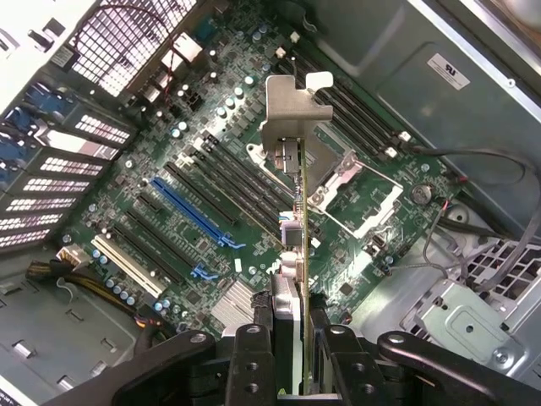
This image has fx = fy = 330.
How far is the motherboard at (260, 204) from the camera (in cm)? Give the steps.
Actual span ≈ 29.1 cm
Opposite edges: (144, 114), (371, 290)
Span in pixels = √((371 - 144)² + (290 - 114)²) = 287 px
Distance from the camera = focal length · actual span / span in pixels = 330 · 29.1 / 287 = 33.5 cm
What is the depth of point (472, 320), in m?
0.26
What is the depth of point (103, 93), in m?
0.28
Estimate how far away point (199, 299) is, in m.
0.34
